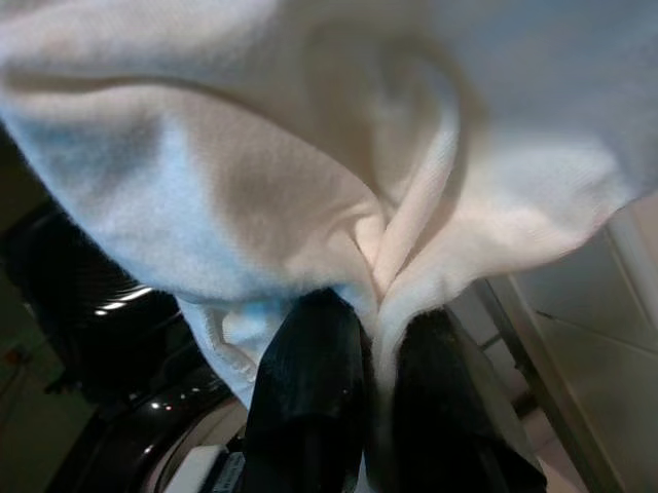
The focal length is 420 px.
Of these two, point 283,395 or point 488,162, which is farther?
point 488,162

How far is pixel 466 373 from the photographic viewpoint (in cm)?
6.2

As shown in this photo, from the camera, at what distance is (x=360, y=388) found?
0.206 ft

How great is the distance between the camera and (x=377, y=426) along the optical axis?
7.0 centimetres

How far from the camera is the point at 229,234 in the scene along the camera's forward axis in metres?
0.06

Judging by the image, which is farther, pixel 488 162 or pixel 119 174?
pixel 488 162

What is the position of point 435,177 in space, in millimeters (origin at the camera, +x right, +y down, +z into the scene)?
(20, -12, 80)

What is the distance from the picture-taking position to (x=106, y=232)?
0.06m

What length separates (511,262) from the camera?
0.08 m

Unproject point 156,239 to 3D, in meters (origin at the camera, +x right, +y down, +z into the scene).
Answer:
(-0.027, 0.000, 0.065)

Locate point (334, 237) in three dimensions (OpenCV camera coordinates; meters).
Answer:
(0.001, -0.001, 0.079)

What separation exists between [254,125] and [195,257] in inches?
0.90

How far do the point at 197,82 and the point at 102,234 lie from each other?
0.090ft

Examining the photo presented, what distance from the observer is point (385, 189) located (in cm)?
8.8

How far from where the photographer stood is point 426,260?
78mm

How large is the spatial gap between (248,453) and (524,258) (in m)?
0.06

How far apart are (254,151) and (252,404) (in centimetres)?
4.0

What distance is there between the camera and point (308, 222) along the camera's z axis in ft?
0.25

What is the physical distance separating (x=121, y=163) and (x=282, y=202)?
0.03 metres

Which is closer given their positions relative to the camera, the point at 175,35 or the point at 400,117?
the point at 175,35
